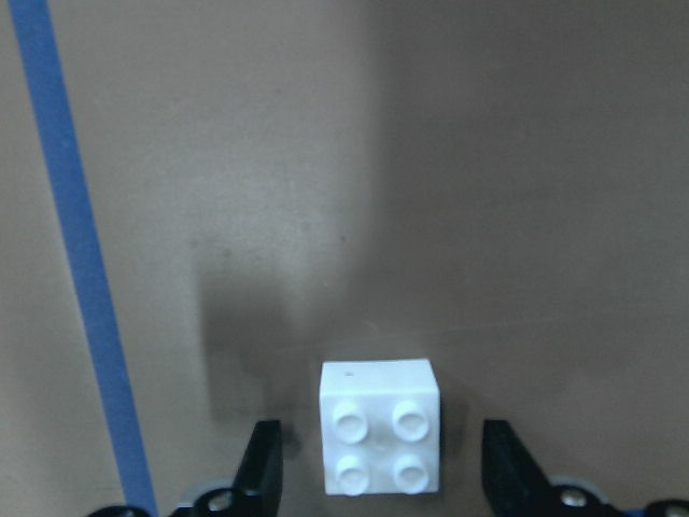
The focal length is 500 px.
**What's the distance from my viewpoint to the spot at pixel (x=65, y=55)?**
0.13 m

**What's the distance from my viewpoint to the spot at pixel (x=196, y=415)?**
0.16 m

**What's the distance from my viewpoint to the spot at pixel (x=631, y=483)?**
0.16 m

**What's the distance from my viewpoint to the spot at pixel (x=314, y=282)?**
0.15 m

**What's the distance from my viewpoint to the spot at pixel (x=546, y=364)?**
0.15 m

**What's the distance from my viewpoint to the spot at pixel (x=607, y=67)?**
0.13 m

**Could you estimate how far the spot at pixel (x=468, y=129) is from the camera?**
0.14 m

